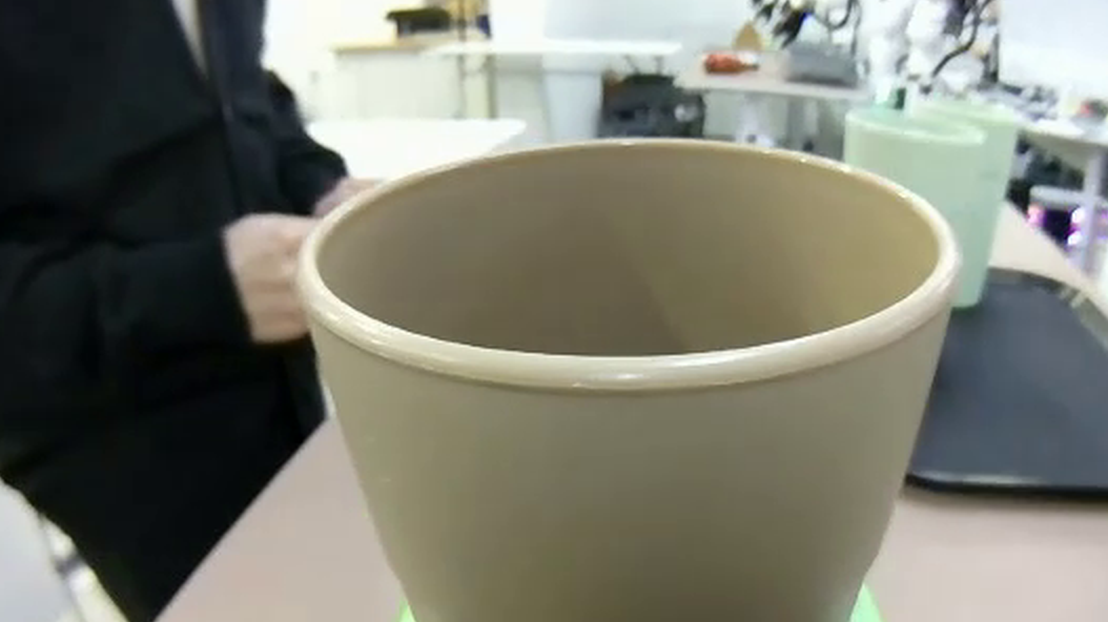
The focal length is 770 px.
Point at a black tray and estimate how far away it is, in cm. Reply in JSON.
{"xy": [1045, 404], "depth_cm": 43.2}
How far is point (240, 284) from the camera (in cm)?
46.0
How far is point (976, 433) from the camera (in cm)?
40.6
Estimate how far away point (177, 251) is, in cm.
44.3
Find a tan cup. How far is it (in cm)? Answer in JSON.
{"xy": [648, 425], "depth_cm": 6.0}
